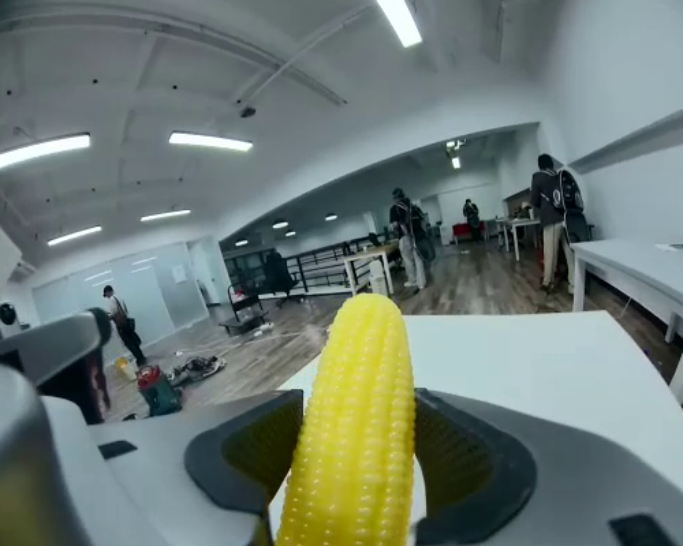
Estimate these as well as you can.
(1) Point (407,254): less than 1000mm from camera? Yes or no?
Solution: no
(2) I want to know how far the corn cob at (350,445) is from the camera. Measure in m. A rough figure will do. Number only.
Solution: 0.07
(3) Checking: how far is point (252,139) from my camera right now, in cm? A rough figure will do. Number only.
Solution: 379
